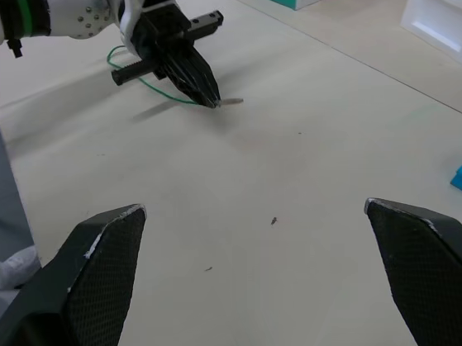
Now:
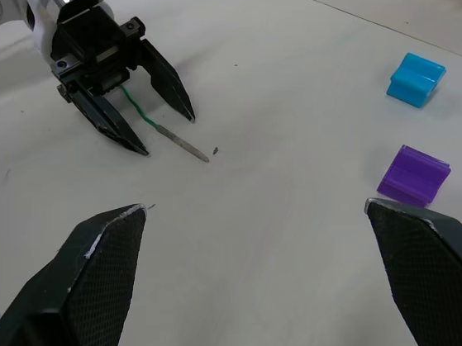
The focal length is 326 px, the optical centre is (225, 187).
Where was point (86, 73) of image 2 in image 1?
moved
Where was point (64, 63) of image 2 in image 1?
moved
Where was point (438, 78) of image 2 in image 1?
out of view
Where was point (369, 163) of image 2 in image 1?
hidden
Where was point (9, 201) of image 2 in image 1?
hidden
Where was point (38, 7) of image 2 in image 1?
moved
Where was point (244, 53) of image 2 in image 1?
[312, 122]
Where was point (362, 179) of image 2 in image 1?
hidden
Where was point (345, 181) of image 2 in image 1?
hidden
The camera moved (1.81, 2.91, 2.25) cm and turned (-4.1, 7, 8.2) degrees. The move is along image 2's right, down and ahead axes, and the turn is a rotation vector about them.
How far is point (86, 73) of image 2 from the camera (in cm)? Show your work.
Match in image 1: it moved, so can't triangulate
Estimated depth ≈ 24.4 cm
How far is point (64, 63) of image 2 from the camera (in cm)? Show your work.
Match in image 1: it moved, so can't triangulate
Estimated depth ≈ 23.7 cm
